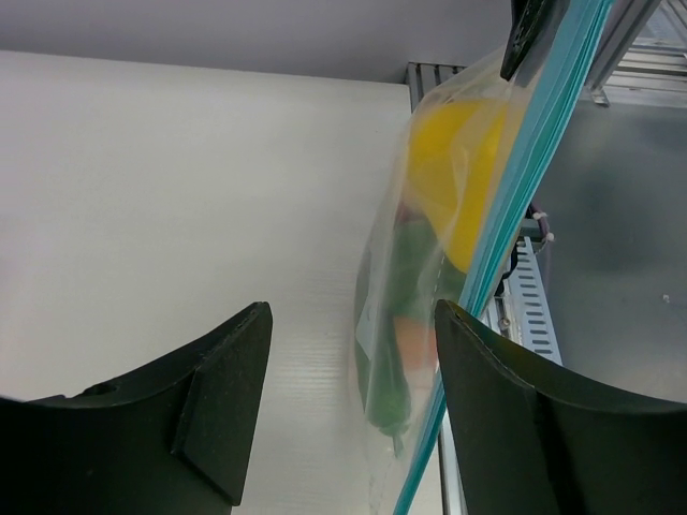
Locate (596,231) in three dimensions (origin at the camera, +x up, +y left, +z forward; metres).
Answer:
(0.033, -0.304, 0.512)

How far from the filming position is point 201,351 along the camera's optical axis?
0.322 feet

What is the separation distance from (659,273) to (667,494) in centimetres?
55.2

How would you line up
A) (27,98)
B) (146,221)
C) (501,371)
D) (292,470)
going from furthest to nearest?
(27,98), (146,221), (292,470), (501,371)

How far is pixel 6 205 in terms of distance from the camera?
46.0 cm

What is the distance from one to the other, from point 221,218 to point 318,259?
12.2cm

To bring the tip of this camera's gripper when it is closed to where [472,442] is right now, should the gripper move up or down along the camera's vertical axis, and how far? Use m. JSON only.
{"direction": "down", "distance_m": 0.027}

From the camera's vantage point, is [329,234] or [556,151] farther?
[556,151]

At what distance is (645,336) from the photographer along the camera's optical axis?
17.34 inches

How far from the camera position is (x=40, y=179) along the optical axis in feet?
1.59

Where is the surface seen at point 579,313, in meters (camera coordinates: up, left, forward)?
(-0.060, -0.248, 0.449)

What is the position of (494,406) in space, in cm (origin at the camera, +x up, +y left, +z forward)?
(-3.1, -3.0, 8.7)

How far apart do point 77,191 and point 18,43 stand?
13.28 inches

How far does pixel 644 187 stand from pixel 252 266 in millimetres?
524

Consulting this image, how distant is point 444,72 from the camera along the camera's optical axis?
657 mm

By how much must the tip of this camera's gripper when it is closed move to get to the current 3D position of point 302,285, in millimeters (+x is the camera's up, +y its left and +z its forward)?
(-10, 50, 290)

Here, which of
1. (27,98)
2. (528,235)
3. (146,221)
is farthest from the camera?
(27,98)

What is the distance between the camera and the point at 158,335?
0.40 m

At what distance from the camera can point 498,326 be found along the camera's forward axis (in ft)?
1.42

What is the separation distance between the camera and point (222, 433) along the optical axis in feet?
0.32

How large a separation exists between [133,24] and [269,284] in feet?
1.53

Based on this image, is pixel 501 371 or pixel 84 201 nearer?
pixel 501 371

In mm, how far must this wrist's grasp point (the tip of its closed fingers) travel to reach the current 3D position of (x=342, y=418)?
255

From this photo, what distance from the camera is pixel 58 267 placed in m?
0.42

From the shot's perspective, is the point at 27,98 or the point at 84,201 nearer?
the point at 84,201

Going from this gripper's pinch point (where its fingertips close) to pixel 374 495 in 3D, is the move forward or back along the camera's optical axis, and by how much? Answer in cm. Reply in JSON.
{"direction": "forward", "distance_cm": 19.3}

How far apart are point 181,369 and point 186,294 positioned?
0.36 m
